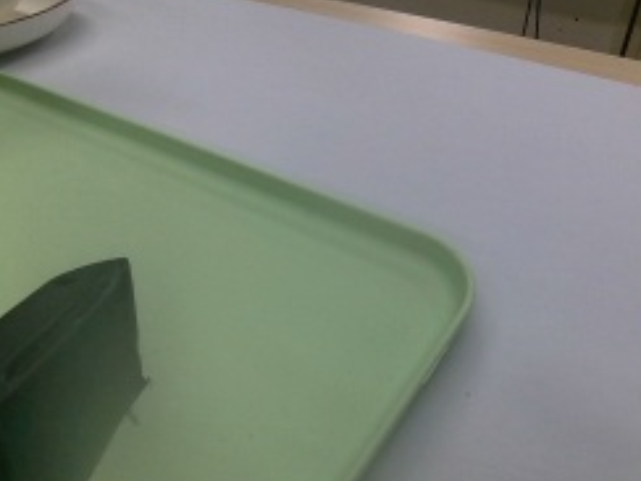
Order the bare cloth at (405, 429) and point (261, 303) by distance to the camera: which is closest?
the bare cloth at (405, 429)
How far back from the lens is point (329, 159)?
311 mm
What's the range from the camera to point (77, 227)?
268 mm
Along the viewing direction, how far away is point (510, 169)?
296 mm
